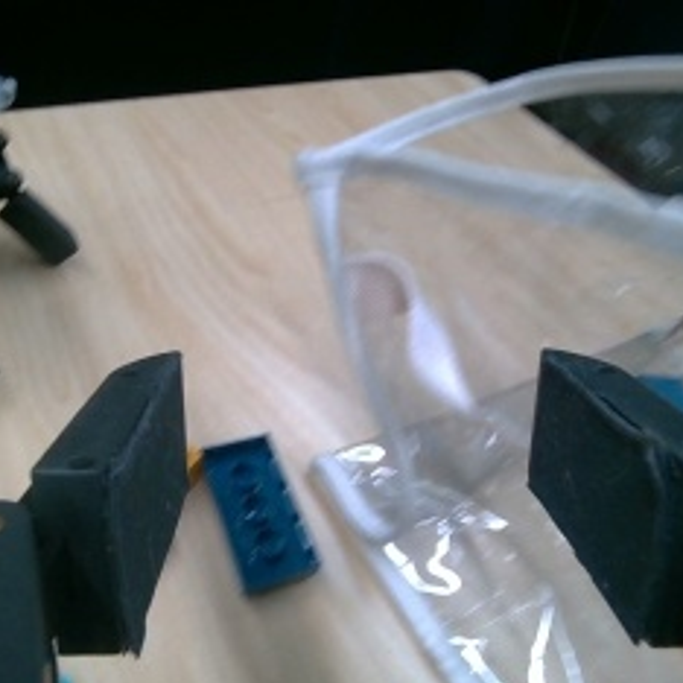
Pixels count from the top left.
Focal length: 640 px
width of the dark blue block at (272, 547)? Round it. About 3 cm.
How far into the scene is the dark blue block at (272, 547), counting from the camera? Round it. Close to 25 cm.
